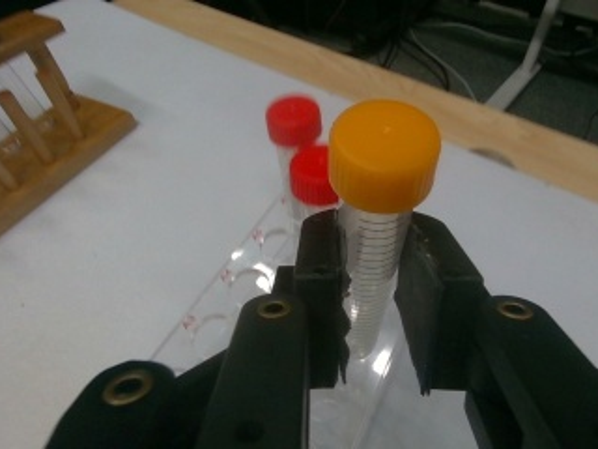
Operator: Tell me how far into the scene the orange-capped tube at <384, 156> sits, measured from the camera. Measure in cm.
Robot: 6.3 centimetres.
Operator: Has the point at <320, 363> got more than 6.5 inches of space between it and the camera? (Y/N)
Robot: N
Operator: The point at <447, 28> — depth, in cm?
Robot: Depth: 173.5 centimetres.
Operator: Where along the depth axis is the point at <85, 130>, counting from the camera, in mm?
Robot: The point at <85, 130> sits about 335 millimetres away.
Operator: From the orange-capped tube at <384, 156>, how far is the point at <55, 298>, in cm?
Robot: Around 25.5 centimetres, point to point.
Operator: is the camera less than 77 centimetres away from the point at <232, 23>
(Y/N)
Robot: Y
